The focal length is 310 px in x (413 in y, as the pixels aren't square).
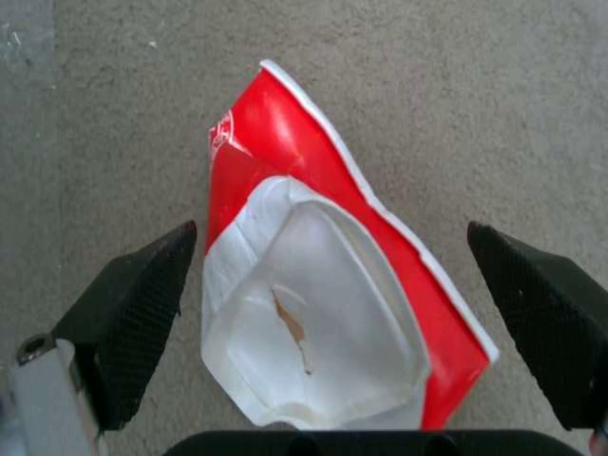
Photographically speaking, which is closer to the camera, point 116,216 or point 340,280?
point 340,280

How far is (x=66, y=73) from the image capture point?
6.19 inches

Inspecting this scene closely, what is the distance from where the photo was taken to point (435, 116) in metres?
0.185

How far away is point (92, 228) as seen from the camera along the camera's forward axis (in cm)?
15.2

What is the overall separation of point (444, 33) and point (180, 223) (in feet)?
0.588

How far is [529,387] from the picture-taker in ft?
0.563

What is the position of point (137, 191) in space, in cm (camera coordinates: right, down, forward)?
(-8.5, -1.4, 15.8)

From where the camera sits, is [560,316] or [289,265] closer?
[560,316]

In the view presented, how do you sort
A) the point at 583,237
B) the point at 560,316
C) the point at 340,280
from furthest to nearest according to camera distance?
1. the point at 583,237
2. the point at 340,280
3. the point at 560,316

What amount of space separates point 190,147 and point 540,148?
209mm

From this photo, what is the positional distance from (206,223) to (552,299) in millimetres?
144

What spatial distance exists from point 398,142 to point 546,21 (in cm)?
12.2

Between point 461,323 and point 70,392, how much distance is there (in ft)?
0.536

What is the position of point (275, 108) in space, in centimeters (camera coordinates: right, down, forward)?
(-1.5, -4.7, 16.3)

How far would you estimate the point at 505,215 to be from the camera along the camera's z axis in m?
0.183

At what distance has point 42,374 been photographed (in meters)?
0.063

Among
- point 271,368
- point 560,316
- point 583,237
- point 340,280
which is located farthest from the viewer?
point 583,237

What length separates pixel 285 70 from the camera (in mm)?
176

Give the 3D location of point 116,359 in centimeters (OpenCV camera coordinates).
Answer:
(-4.5, 2.4, 7.5)

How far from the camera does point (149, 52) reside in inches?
6.48

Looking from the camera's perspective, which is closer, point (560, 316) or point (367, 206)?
point (560, 316)

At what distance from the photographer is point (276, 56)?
0.176m

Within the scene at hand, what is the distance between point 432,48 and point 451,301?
0.379 ft
